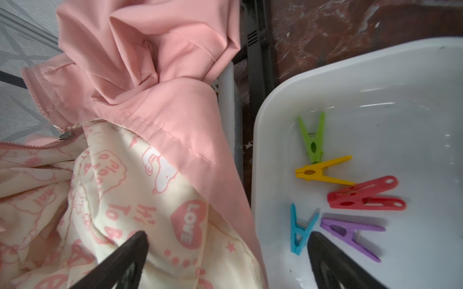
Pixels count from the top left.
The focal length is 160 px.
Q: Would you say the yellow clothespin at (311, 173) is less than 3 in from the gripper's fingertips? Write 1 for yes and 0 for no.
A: 0
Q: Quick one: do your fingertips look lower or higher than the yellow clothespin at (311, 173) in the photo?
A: lower
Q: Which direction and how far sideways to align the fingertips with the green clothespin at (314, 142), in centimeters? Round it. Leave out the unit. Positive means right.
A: 10
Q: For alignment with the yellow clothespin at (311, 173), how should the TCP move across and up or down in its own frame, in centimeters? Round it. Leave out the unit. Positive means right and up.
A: 9, -2
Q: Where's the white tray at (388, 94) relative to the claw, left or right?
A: right
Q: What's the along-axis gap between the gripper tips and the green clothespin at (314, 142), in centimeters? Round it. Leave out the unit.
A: 11
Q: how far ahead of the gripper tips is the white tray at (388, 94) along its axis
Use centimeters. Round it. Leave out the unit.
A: 9
